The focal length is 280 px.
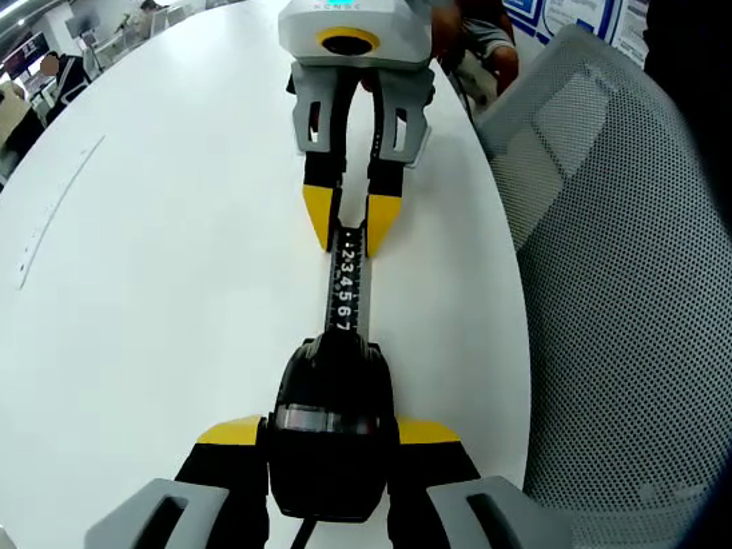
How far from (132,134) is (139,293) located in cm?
31.0

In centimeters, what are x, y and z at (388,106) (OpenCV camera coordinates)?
(1.5, -10.2, 15.0)

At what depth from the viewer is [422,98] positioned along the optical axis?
0.144 metres

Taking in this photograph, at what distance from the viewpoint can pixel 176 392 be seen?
0.155m

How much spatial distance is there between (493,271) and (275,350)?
17.3 centimetres

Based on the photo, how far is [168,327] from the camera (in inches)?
6.87

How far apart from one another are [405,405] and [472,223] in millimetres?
156

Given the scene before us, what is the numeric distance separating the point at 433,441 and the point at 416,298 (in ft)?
0.407

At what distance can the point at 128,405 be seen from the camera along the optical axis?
0.470ft

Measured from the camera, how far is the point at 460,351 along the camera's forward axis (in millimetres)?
182

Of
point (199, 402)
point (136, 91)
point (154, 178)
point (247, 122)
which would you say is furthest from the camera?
point (136, 91)

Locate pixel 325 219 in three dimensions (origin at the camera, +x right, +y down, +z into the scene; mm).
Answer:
(-28, -37, 189)

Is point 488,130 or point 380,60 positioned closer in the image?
point 380,60

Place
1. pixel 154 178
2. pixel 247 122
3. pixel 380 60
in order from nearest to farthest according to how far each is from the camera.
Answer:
pixel 380 60 < pixel 154 178 < pixel 247 122

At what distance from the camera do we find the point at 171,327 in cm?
17.5

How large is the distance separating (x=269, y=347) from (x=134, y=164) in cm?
31.3

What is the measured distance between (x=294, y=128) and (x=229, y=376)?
0.171 metres

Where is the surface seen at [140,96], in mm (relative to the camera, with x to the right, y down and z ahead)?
(-449, -375, 355)

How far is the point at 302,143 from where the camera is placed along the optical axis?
0.170 metres

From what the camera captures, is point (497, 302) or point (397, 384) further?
point (497, 302)

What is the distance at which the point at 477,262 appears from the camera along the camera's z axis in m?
0.213

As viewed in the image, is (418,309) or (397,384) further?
(418,309)

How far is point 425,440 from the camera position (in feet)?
0.264
